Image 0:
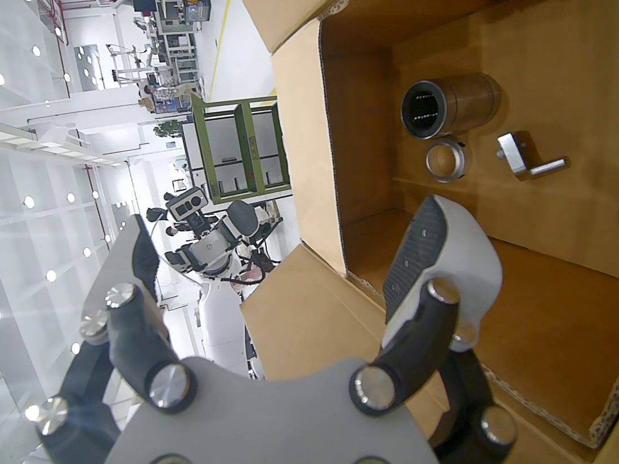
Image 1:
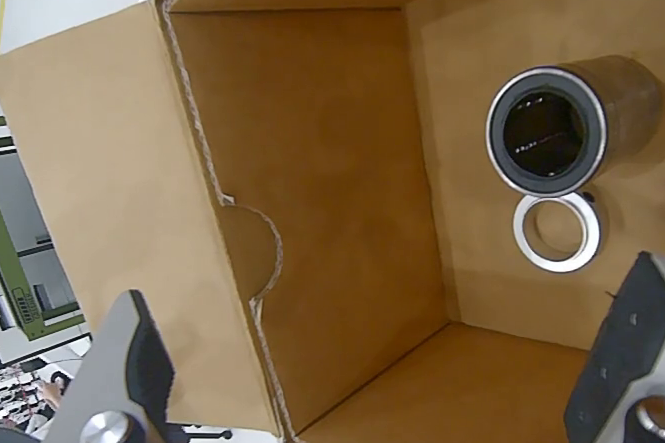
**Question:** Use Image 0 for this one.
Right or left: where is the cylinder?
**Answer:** right

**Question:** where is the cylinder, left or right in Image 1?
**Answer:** right

